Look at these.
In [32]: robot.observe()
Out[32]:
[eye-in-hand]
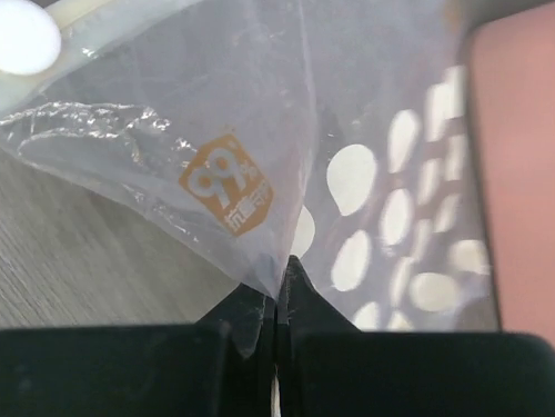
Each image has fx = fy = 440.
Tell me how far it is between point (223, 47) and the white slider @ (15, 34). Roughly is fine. 8 cm.
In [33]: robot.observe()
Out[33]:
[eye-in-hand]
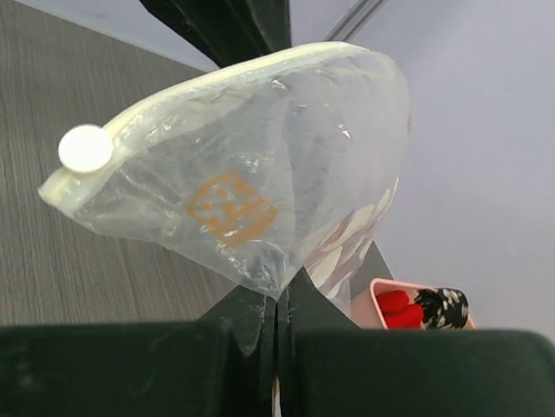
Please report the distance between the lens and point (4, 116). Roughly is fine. 43 cm.
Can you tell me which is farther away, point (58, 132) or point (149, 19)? Point (149, 19).
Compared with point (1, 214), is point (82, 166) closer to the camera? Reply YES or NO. YES.
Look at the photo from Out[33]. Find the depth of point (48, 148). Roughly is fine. 44 cm.
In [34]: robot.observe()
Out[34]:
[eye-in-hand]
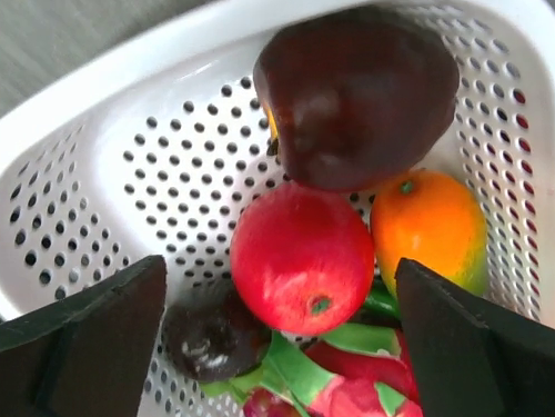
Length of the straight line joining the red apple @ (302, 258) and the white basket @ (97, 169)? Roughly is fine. 12 cm.
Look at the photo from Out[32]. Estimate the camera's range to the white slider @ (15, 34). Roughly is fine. 16 cm.
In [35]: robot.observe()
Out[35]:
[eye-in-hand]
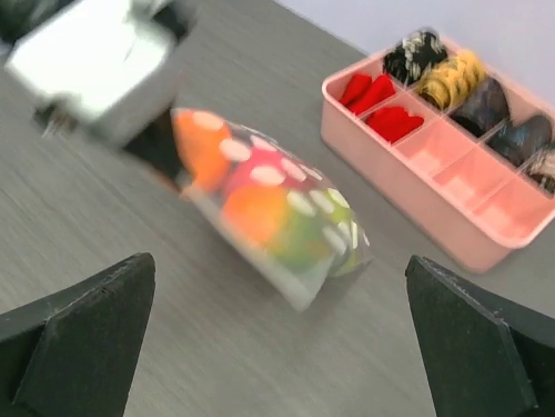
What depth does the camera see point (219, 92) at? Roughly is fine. 65 cm.
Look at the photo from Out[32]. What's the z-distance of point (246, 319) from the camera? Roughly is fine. 9 cm.
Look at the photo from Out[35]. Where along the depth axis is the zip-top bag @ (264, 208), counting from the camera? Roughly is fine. 34 cm.
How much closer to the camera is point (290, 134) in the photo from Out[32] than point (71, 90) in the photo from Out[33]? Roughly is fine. 28 cm.
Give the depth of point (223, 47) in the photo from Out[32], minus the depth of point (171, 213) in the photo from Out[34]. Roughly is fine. -5 cm.
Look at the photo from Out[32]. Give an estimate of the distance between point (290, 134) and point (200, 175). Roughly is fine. 5 cm.
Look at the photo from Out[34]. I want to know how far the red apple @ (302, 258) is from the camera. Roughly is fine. 21 cm.
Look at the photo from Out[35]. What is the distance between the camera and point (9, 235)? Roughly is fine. 48 cm.
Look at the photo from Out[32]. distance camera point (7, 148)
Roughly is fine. 17 cm.
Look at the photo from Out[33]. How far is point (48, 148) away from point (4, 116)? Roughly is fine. 5 cm.
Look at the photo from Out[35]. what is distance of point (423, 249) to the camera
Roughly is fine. 52 cm.
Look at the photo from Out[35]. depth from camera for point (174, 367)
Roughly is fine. 42 cm.
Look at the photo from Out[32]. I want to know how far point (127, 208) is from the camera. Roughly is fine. 19 cm.
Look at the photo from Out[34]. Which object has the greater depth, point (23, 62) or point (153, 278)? Point (23, 62).
